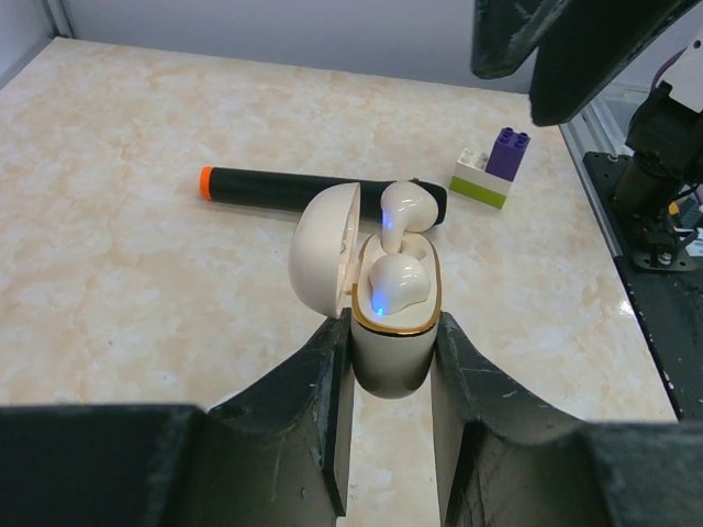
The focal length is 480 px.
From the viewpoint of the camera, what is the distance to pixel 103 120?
0.572 m

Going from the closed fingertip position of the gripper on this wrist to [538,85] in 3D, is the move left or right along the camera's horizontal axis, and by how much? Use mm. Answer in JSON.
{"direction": "right", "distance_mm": 47}

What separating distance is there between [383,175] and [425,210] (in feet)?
1.359

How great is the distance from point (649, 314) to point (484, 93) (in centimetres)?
40.4

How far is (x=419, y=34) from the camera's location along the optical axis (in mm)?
702

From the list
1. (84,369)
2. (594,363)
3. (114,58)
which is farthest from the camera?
(114,58)

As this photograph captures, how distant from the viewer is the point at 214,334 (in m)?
0.394

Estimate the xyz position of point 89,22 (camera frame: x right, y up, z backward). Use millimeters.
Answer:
(-383, 354, -725)

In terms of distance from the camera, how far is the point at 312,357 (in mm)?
104

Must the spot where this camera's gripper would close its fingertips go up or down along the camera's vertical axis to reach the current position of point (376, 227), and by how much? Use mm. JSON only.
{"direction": "up", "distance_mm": 56}

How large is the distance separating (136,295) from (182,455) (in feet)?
1.339

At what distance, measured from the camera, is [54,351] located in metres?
0.376

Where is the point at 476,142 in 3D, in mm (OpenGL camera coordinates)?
(162, 158, -605)

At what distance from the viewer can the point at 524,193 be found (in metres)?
0.542

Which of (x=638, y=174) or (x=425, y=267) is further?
(x=638, y=174)

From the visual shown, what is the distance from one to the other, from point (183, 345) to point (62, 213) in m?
0.199

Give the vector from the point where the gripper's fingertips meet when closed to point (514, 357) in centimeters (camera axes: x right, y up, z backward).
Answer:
(12.7, -6.1, -24.8)

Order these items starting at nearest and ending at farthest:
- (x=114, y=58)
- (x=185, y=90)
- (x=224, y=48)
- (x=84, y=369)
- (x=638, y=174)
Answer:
(x=84, y=369), (x=638, y=174), (x=185, y=90), (x=114, y=58), (x=224, y=48)

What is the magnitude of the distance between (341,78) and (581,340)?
483 millimetres

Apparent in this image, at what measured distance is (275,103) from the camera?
2.042 feet

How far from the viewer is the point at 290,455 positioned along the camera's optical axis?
0.063 m

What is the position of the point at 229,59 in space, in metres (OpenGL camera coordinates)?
(-0.172, 0.289, -0.687)

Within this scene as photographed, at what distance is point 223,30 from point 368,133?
0.993 ft

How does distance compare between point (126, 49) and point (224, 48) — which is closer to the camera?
point (126, 49)

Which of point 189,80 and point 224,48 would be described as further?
point 224,48

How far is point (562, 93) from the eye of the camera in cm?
14.1

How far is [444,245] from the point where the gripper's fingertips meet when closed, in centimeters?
34.2
